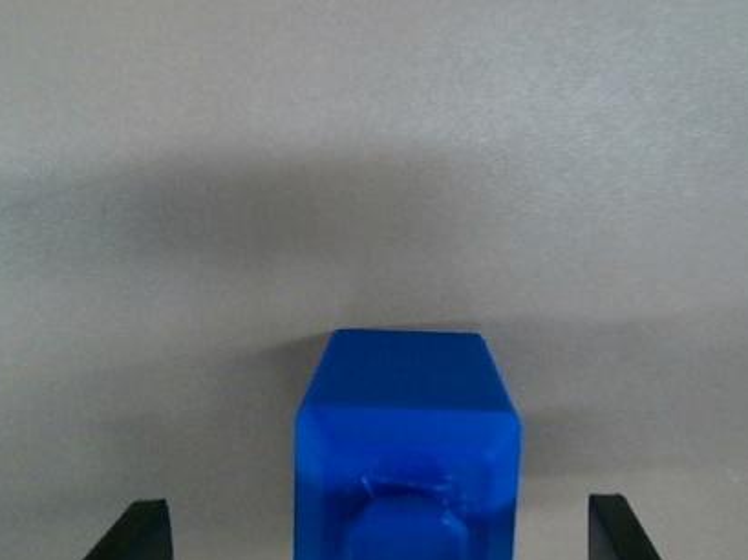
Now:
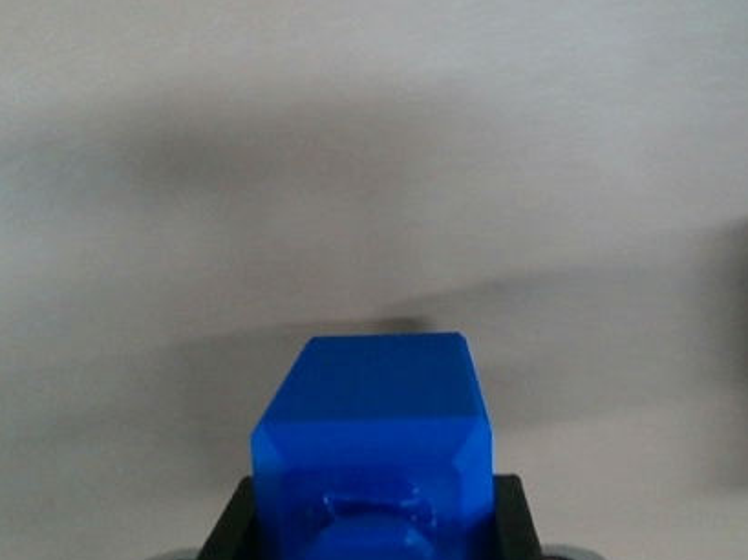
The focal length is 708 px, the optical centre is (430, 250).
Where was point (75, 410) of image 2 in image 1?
[169, 447]
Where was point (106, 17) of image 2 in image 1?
[249, 31]
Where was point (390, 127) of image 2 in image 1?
[534, 162]
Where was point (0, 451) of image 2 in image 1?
[83, 486]
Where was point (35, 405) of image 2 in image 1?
[127, 438]
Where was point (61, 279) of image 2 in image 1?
[170, 302]
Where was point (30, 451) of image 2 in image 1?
[115, 488]
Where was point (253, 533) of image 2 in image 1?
on the gripper
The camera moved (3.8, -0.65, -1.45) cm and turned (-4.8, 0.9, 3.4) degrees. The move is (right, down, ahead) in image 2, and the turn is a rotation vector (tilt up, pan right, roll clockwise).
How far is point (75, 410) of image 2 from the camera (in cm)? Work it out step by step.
Match in image 1: (169, 447)
Lens distortion: small
Without the rotation = (169, 447) rotated by (4.8, -0.9, -3.4) degrees = (172, 400)
Parallax in x = 172 - 75 = 97 px
Pixels from centre = 172 - 430 = -258 px
Depth = (focal length × move right - pixels from centre × move ahead) / parallax = (708 × 3.8 - (-258) × (-1.45)) / 97 = (2690.4 - 374.1) / 97 = 2316.3 / 97 = 23.9 cm
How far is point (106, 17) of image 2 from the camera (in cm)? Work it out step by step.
Match in image 1: (249, 31)
Lens distortion: small
Without the rotation = (249, 31) rotated by (4.8, -0.9, -3.4) degrees = (217, -25)
Parallax in x = 217 - 106 = 111 px
Pixels from centre = 217 - 430 = -213 px
Depth = (focal length × move right - pixels from centre × move ahead) / parallax = (708 × 3.8 - (-213) × (-1.45)) / 111 = (2690.4 - 308.85) / 111 = 2381.55 / 111 = 21.5 cm
